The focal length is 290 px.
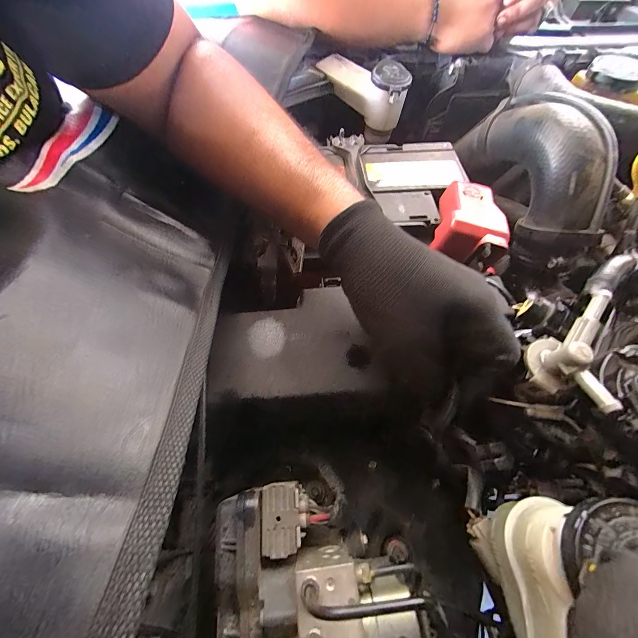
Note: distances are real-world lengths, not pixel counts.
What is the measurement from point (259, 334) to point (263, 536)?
0.145 metres

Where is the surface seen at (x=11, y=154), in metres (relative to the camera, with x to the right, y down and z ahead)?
(-0.197, -0.105, 0.185)

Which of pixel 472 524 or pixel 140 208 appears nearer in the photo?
pixel 472 524

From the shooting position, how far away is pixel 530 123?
1.106 feet

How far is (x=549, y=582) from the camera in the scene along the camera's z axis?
140 mm

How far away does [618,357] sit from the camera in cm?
18.3

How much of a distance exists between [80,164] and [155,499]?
0.766 ft

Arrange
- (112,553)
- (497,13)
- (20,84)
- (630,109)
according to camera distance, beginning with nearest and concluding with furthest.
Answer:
(112,553)
(20,84)
(630,109)
(497,13)

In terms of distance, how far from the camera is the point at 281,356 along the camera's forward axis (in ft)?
0.815

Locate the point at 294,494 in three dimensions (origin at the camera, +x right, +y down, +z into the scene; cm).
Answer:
(-1.7, 12.2, 20.3)

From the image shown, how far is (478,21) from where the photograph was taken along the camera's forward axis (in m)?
0.410

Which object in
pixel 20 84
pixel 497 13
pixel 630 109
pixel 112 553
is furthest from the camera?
pixel 497 13

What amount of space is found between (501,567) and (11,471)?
243 millimetres

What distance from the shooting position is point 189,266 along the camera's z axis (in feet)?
0.749

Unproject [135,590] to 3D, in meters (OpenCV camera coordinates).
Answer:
(-0.057, 0.085, 0.091)

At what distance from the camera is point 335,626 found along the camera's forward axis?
16.7 centimetres

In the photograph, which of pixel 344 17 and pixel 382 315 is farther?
pixel 344 17

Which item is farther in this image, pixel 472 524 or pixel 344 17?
pixel 344 17

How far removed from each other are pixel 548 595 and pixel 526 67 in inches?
23.70

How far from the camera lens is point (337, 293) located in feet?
0.905

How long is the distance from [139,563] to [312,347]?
17.5 cm

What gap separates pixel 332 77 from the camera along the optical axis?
41.1 cm

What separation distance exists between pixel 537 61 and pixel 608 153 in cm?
22.9
